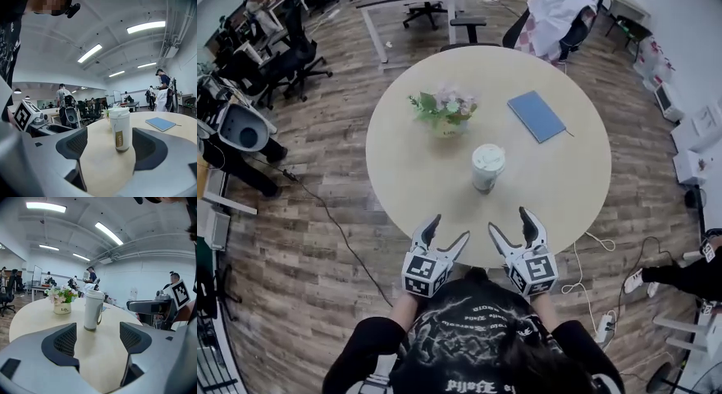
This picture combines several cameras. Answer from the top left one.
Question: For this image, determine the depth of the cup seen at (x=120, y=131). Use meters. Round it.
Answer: around 0.18 m

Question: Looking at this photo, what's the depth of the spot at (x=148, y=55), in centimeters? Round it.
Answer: around 236 cm

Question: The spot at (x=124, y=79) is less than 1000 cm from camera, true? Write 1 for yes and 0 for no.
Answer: 1

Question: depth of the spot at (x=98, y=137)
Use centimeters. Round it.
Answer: around 36 cm

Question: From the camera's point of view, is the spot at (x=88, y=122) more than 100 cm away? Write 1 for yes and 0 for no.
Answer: 1

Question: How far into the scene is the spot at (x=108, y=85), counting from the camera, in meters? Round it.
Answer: around 5.82 m

